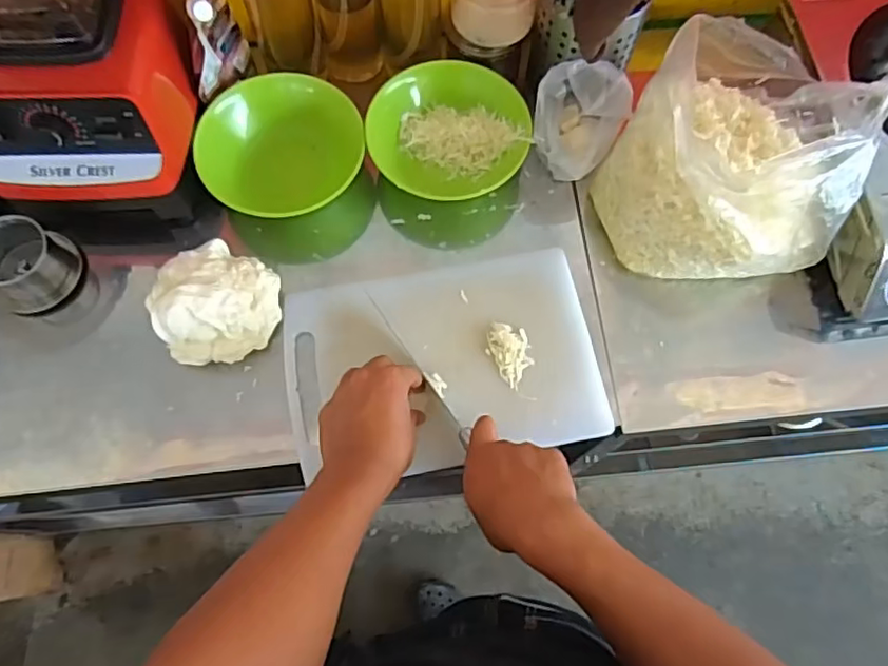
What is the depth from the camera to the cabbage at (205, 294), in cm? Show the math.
Edge pixels: (145, 302), (280, 302)
Real size parallel to the image plane ≈ 13.2 cm
Size in pixels = 280 - 145 = 135 px
Focal length ≈ 650 px
Depth = focal length * real size / size in pixels = 650 * 13.2 / 135 = 63.6 cm
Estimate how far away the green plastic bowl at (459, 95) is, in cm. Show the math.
Edge pixels: (364, 130), (532, 130)
Real size parallel to the image plane ≈ 17.8 cm
Size in pixels = 532 - 364 = 168 px
Depth = focal length * real size / size in pixels = 650 * 17.8 / 168 = 68.9 cm
